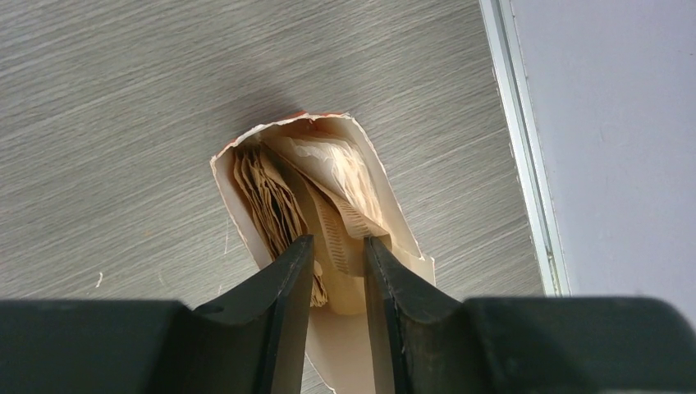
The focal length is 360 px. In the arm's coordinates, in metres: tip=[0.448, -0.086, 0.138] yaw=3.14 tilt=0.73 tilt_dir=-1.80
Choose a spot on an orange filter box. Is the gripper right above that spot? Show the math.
Orange filter box: pixel (232, 193)
Going straight down, the gripper lands at: (334, 240)
Gap right in the picture ≈ -0.042 m
Gap up in the picture ≈ 0.021 m
Picture right, in the arm's axes = (cos(yaw), sin(yaw)) = (cos(3.14), sin(3.14)) = (-1.000, 0.002)
Picture up, in the arm's axes = (-sin(yaw), cos(yaw)) = (-0.002, -1.000)
Move = gap right * picture right + gap up * picture up = -0.042 * (-1.000, 0.002) + 0.021 * (-0.002, -1.000) = (0.042, -0.021) m
Target = tip + move = (0.448, -0.086) + (0.042, -0.021) = (0.490, -0.107) m
Length of the move = sqrt(0.042^2 + (-0.021)^2) = 0.047 m
Lined up (within 0.02 m)? 0.047 >= 0.02, so no
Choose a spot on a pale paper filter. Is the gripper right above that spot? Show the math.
Pale paper filter: pixel (341, 217)
Going straight down, the gripper lands at: (334, 240)
Gap right in the picture ≈ 0.004 m
Gap up in the picture ≈ 0.009 m
Picture right, in the arm's axes = (cos(yaw), sin(yaw)) = (cos(3.14), sin(3.14)) = (-1.000, 0.002)
Picture up, in the arm's axes = (-sin(yaw), cos(yaw)) = (-0.002, -1.000)
Move = gap right * picture right + gap up * picture up = 0.004 * (-1.000, 0.002) + 0.009 * (-0.002, -1.000) = (-0.004, -0.009) m
Target = tip + move = (0.448, -0.086) + (-0.004, -0.009) = (0.444, -0.095) m
Length of the move = sqrt((-0.004)^2 + (-0.009)^2) = 0.010 m
Lined up (within 0.02 m)? 0.010 < 0.02, so yes
